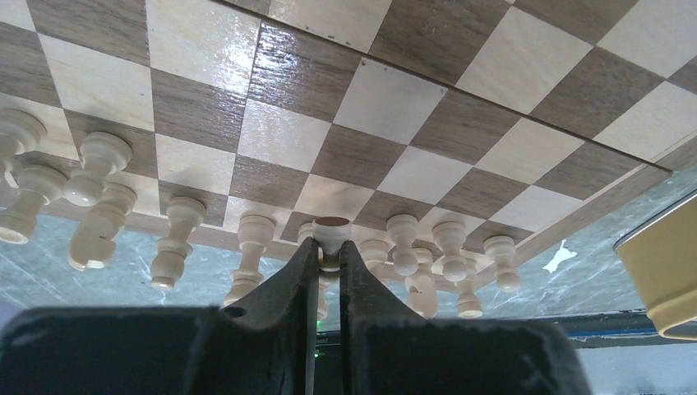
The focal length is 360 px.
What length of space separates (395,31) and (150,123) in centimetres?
9.3

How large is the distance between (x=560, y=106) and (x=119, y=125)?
0.159 metres

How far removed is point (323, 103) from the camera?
122 mm

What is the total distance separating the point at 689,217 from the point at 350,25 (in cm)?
22.2

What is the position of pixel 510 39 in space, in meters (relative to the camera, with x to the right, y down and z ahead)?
(0.047, -0.046, 0.102)

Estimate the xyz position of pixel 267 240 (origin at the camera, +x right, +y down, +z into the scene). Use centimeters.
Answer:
(-4.0, 2.0, 17.6)

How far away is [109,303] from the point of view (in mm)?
349

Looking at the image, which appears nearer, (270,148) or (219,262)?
(270,148)

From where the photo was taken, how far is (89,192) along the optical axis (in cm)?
12.4

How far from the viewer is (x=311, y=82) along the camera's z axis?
115mm

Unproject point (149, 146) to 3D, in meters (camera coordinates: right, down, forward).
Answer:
(-0.079, -0.021, 0.140)

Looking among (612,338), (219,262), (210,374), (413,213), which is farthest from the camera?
(612,338)

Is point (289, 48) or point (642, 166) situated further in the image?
point (642, 166)

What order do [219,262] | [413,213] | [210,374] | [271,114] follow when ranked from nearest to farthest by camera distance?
[210,374], [271,114], [413,213], [219,262]

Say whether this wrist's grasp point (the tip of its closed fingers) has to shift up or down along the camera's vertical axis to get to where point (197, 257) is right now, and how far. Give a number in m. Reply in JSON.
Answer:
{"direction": "down", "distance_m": 0.026}

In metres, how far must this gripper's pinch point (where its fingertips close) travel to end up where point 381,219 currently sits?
0.038

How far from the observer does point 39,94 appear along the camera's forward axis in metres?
0.121

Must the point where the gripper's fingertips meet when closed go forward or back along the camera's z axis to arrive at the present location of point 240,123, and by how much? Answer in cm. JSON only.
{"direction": "back", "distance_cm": 2.0}

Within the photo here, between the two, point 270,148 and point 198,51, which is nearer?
point 198,51

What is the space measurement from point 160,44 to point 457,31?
0.087 m

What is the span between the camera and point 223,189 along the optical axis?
161mm

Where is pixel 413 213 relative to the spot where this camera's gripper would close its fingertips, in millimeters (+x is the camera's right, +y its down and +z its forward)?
(38, -11, 24)

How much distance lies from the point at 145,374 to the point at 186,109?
112mm

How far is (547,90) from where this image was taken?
0.116m

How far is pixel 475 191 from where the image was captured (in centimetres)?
15.9

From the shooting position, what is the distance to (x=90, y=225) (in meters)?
0.146
